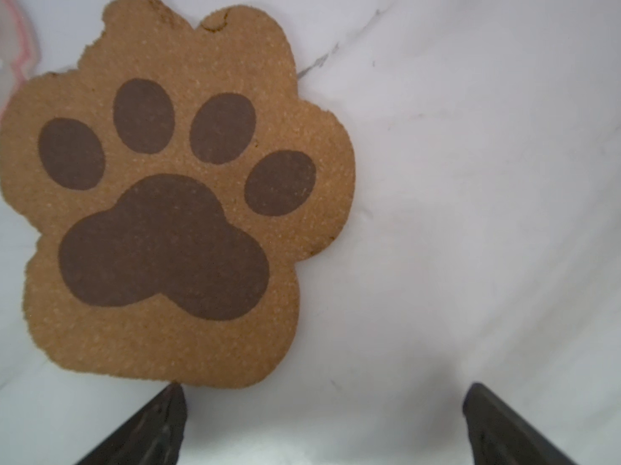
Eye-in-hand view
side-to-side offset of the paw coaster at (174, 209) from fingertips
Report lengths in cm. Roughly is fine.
left by 5

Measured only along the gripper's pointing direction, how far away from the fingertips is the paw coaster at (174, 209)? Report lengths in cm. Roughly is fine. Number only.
3

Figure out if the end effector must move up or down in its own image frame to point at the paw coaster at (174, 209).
up

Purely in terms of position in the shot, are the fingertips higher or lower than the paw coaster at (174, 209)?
lower

